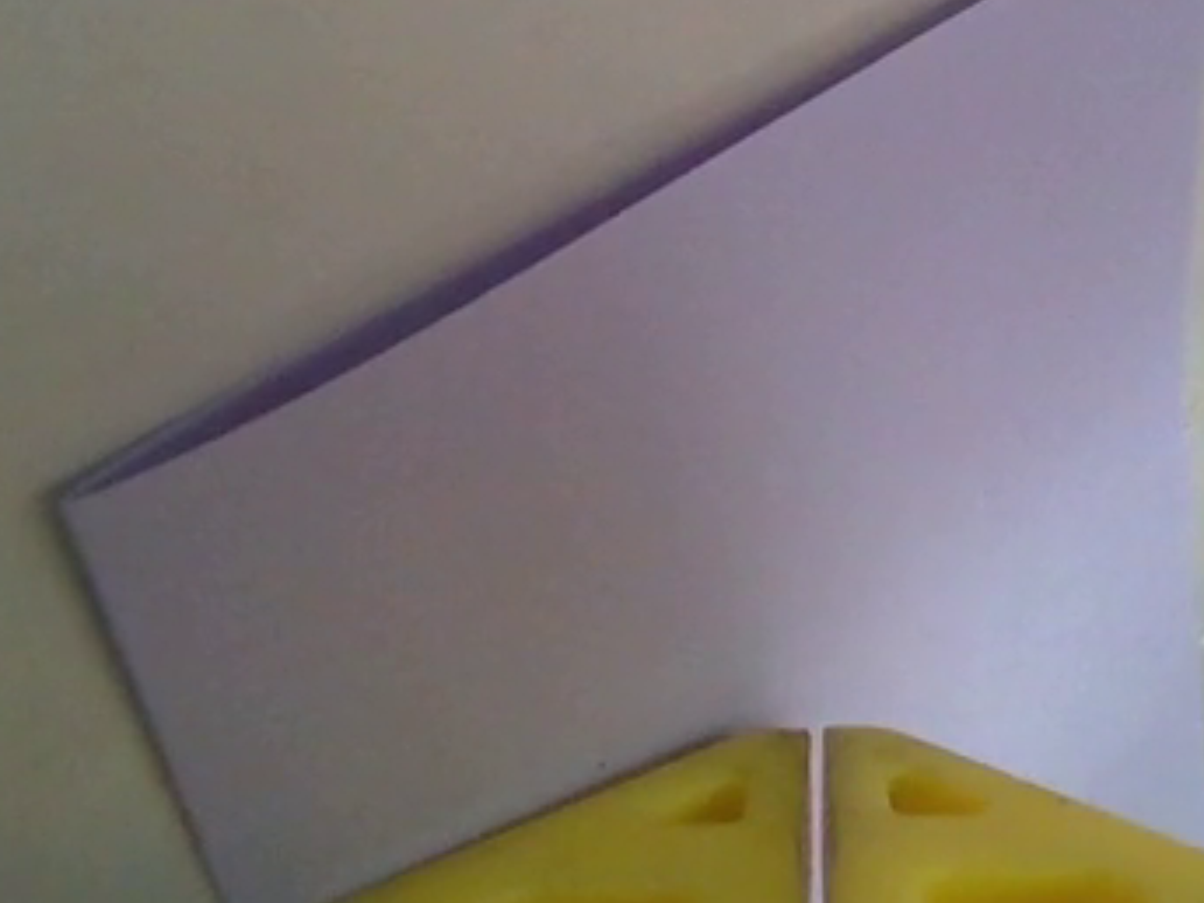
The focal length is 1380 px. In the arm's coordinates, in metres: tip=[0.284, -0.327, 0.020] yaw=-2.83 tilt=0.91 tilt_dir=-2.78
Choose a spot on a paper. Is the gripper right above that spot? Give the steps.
Paper: at (806, 446)
Going straight down, the gripper lands at: (760, 768)
Gap right in the image: about 0.005 m
Gap up in the image: about 0.024 m
Image right, in the arm's axes = (cos(yaw), sin(yaw)) = (cos(-2.83), sin(-2.83)) = (-0.952, -0.307)
Image up, in the arm's axes = (-sin(yaw), cos(yaw)) = (0.307, -0.952)
Move = gap right * image right + gap up * image up = 0.005 * (-0.952, -0.307) + 0.024 * (0.307, -0.952) = (0.003, -0.024) m
Target = tip + move = (0.284, -0.327) + (0.003, -0.024) = (0.287, -0.351) m
Distance to move = sqrt(0.003^2 + (-0.024)^2) = 0.024 m
Lined up (within 0.02 m)? 0.024 >= 0.02, so no
